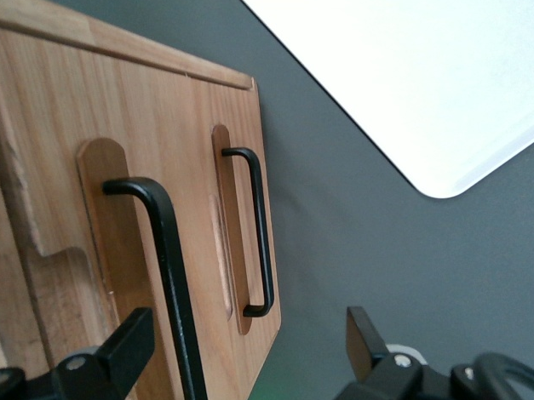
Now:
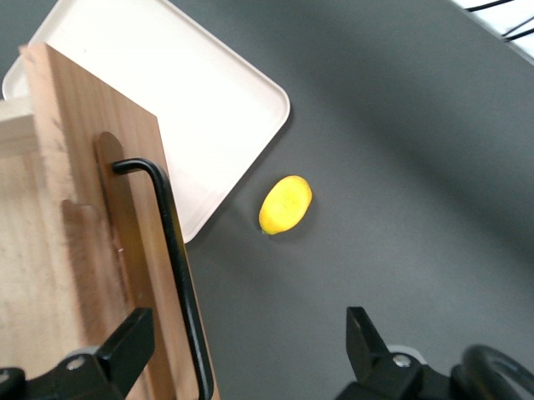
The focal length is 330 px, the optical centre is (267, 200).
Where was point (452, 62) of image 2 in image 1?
out of view
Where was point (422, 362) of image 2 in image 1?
on the gripper
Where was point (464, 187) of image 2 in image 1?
out of view
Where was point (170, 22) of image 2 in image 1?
out of view
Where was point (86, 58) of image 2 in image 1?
out of view
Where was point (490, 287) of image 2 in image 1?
out of view
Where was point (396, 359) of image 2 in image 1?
on the gripper
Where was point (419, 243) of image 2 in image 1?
out of view
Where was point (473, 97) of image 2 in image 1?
out of view
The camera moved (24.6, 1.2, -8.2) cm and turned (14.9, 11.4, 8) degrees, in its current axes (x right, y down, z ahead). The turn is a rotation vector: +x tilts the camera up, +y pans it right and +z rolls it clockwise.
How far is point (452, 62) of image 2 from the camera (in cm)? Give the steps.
In image 1: out of view, so can't triangulate
Depth by eye ≈ 43.8 cm
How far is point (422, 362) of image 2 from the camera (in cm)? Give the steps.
In image 1: it moves with the camera, so can't triangulate
Depth by eye ≈ 9.6 cm
